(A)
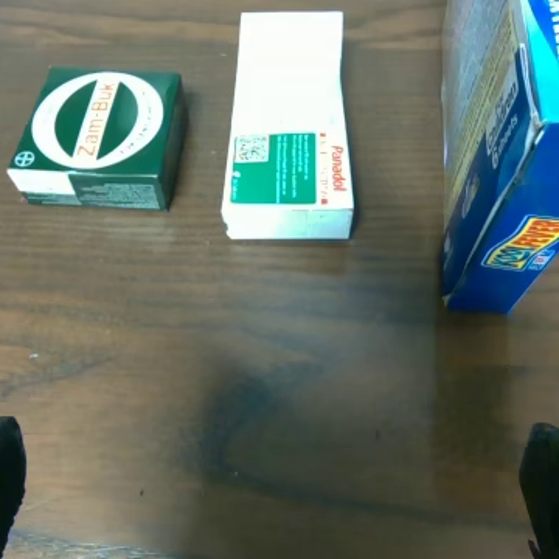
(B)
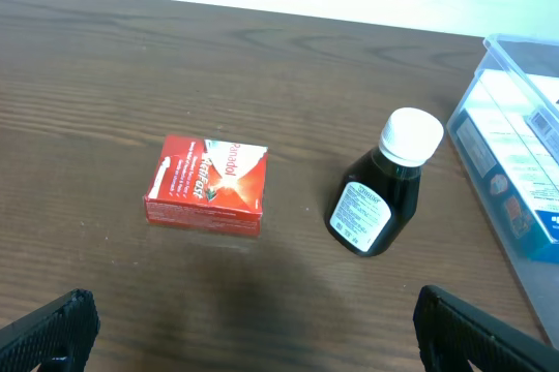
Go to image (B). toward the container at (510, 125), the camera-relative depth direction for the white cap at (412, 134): farther
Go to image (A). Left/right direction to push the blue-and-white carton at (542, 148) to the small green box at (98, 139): left.
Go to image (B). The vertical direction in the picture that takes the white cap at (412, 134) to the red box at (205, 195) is down.
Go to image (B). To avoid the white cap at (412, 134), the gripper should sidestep left.
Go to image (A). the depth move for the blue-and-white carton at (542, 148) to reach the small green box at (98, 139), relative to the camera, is farther
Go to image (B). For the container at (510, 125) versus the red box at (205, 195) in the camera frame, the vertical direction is up.
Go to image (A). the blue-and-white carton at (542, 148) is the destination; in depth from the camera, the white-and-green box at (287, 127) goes closer
